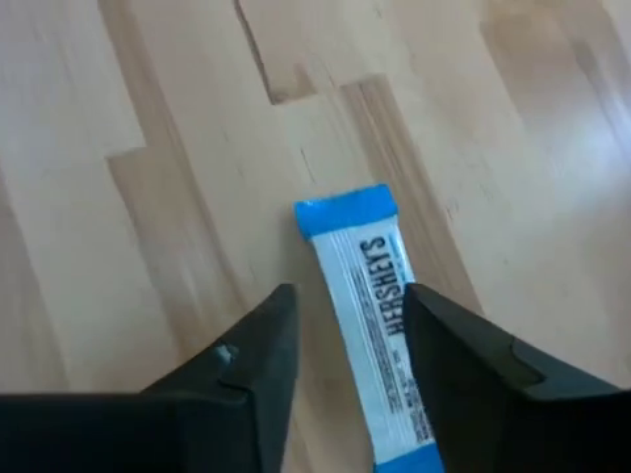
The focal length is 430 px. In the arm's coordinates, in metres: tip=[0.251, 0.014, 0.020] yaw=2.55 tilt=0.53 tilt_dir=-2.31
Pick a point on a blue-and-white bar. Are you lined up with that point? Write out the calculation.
Blue-and-white bar: pixel (372, 315)
Going straight down, the gripper lands at: (349, 305)
Error right in the picture ≈ 0.007 m
Error up in the picture ≈ -0.003 m
Picture right, in the arm's axes = (cos(yaw), sin(yaw)) = (cos(2.55), sin(2.55)) = (-0.830, 0.558)
Picture up, in the arm's axes = (-sin(yaw), cos(yaw)) = (-0.558, -0.830)
Move = error right × picture right + error up × picture up = 0.007 × (-0.830, 0.558) + (-0.003) × (-0.558, -0.830) = (-0.004, 0.006) m
Goal = tip + move = (0.251, 0.014) + (-0.004, 0.006) = (0.247, 0.020) m
Length of the move = √((-0.004)² + 0.006²) = 0.007 m
Lined up (within 0.02 m)? 0.007 < 0.02, so yes
